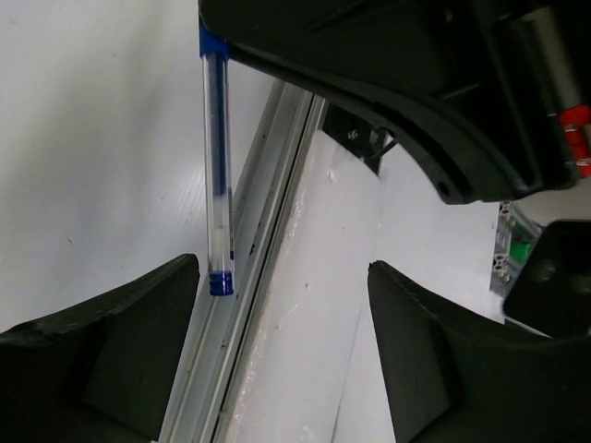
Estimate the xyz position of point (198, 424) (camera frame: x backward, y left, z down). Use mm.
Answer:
(-310, 84, 172)

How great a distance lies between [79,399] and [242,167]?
0.957 ft

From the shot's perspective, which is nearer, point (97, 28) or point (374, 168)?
point (97, 28)

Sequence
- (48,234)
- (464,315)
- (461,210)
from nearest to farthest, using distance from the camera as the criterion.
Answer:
1. (464,315)
2. (48,234)
3. (461,210)

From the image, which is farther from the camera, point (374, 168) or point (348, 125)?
point (374, 168)

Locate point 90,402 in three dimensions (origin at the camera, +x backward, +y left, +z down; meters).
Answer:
(-0.075, 0.043, 0.037)

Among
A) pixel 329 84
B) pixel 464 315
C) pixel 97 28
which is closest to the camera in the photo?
pixel 464 315

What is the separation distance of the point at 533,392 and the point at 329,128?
39.0 centimetres

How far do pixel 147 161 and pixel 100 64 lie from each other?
79 millimetres

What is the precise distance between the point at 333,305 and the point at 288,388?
101 mm

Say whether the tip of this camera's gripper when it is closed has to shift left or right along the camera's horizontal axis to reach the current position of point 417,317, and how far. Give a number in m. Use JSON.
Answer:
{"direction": "right", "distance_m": 0.036}

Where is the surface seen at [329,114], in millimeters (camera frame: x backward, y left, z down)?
(-418, -39, -127)

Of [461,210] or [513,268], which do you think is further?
[513,268]

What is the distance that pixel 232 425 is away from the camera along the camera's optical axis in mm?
324

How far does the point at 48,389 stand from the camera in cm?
6.3

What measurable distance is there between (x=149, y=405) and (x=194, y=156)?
0.804ft

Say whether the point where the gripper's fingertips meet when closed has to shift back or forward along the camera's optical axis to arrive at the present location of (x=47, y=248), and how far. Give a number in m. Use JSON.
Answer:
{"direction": "forward", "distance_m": 0.096}

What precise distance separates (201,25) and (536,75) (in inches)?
4.18

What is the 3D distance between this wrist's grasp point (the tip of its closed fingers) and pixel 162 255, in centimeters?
18.0

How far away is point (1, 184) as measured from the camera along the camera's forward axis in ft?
0.757

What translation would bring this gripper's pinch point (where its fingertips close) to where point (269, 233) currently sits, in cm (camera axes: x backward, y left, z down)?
(-21.9, 2.1, -0.7)

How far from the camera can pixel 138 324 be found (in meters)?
0.097

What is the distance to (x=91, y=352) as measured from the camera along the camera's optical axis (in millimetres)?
75

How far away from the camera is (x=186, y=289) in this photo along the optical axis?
13.9 centimetres

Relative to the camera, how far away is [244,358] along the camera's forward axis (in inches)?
13.36

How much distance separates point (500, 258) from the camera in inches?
28.28

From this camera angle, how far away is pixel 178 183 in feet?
1.009
